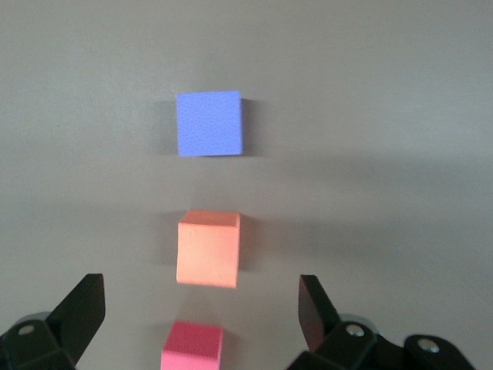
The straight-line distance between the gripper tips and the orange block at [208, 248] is 0.167 m.
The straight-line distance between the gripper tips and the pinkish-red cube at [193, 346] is 0.243 m.
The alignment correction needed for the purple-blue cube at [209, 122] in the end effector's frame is 0.002 m to the left and 0.092 m up.
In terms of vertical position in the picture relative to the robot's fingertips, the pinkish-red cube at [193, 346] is further down.
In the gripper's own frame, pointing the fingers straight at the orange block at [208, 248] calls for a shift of 0.004 m to the left and 0.032 m down.
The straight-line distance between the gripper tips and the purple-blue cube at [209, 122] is 0.186 m.
